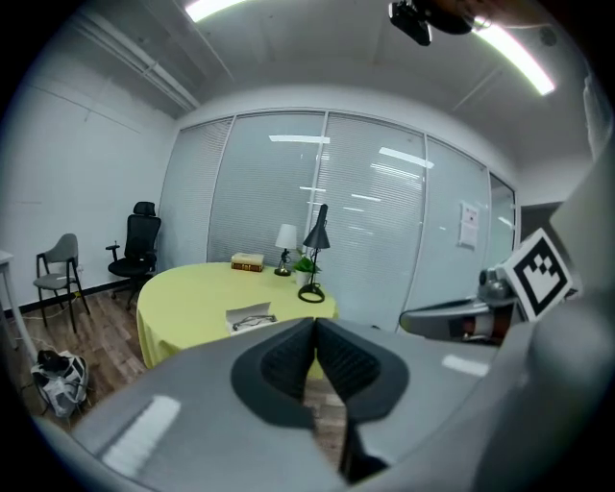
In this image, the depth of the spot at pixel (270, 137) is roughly 1.28 meters.
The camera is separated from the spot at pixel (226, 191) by 1.36 meters.
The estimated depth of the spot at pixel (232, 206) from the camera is 1.36 meters.
